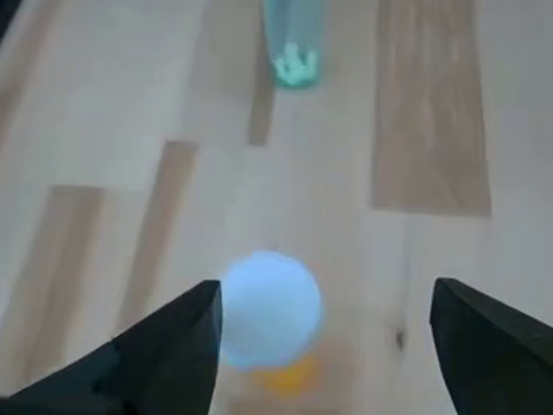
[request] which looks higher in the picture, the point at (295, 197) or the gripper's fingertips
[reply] In the picture, the point at (295, 197) appears higher than the gripper's fingertips.
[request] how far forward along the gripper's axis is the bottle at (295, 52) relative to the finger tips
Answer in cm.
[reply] About 12.2 centimeters along the axis.
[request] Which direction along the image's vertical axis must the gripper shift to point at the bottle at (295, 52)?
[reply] Shift up.
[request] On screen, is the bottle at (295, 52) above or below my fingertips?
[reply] In the photo, the bottle at (295, 52) is above the fingertips.
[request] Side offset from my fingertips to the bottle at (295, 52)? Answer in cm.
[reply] Something like 0.6 centimeters to the left.
